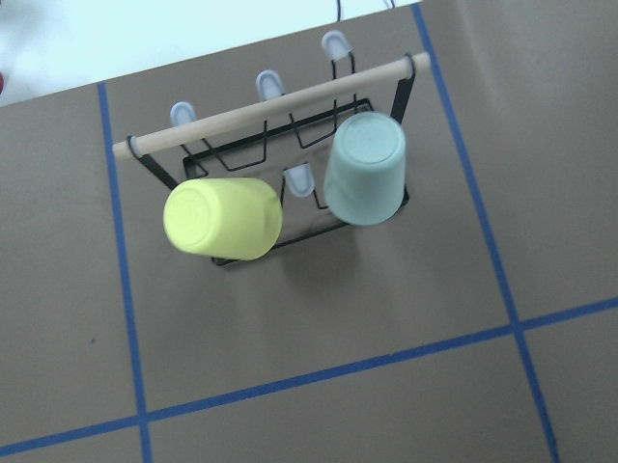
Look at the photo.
I'd like the distance from the camera to the point at (383, 418). In metres, please.
0.463 meters
Find the real distance, not the image one, between the point at (337, 420) and the point at (581, 378). In metres, please.
0.258 meters
Compared with the point at (337, 420), is the point at (269, 41) closer to the camera? (Y/N)
N
Need depth of the point at (615, 267) from the camera. In metres, please.
0.488 meters
Would you say the point at (589, 364) sits under 0.7 meters away from the camera? (Y/N)
Y
